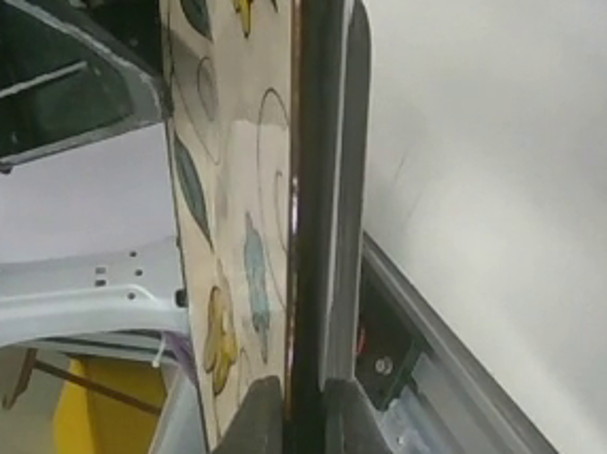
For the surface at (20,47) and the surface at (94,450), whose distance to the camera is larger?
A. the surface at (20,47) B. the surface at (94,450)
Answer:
B
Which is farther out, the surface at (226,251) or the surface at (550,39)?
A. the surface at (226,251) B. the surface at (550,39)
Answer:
B
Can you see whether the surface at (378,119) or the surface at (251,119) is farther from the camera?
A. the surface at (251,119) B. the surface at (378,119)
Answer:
B
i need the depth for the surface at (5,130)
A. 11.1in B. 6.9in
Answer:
A
